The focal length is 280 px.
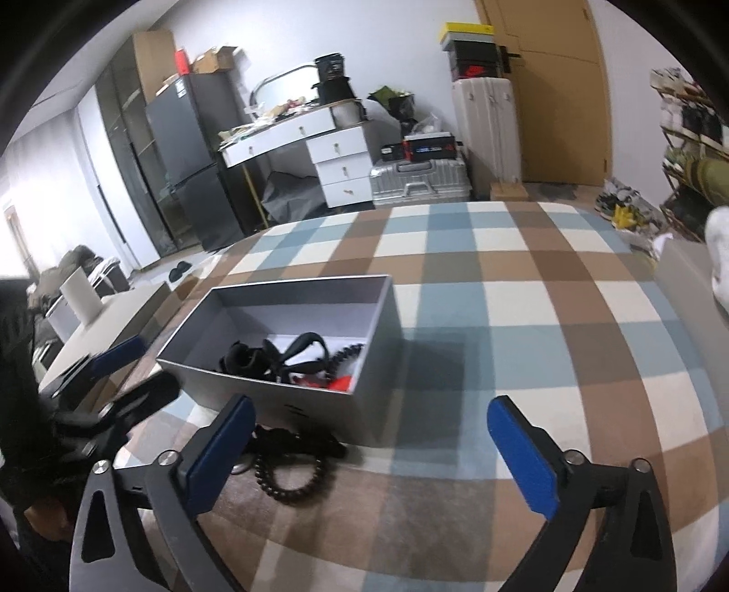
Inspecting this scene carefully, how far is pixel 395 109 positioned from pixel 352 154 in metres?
0.41

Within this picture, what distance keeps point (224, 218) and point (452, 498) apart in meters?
2.16

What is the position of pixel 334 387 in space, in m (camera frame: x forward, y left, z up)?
(0.190, 0.027, -0.050)

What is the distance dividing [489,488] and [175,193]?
8.657 feet

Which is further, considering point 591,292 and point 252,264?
point 252,264

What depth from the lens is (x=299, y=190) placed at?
69.10 inches

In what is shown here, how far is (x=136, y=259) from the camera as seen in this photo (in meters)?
2.30

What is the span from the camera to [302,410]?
5.91 inches

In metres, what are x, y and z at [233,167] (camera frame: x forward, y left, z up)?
(1.621, 0.992, 1.062)

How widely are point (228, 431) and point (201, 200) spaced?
2204 mm

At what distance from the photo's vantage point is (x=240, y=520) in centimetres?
13.4

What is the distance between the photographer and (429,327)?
0.772 feet

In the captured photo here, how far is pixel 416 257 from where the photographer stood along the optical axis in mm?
326

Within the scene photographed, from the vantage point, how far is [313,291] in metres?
0.22

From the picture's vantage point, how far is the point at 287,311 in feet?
0.79

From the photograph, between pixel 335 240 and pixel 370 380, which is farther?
pixel 335 240

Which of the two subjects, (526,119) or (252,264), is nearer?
(252,264)
